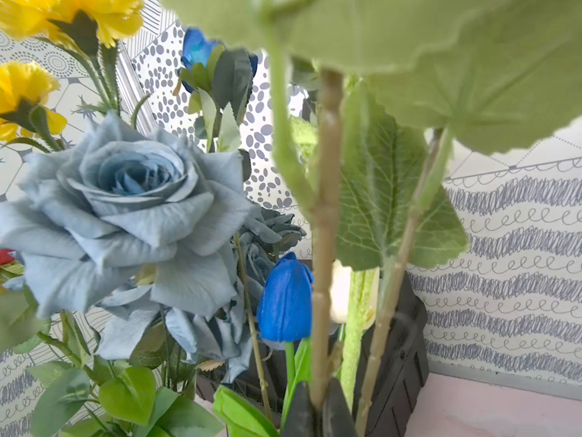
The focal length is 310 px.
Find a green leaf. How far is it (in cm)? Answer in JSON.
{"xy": [126, 394], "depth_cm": 20.5}
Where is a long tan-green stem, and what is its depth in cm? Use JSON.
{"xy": [394, 280], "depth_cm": 11.0}
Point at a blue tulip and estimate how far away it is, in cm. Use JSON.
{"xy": [285, 305], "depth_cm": 15.9}
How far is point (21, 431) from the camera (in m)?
0.474
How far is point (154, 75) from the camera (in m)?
0.606
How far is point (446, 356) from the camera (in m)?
0.476
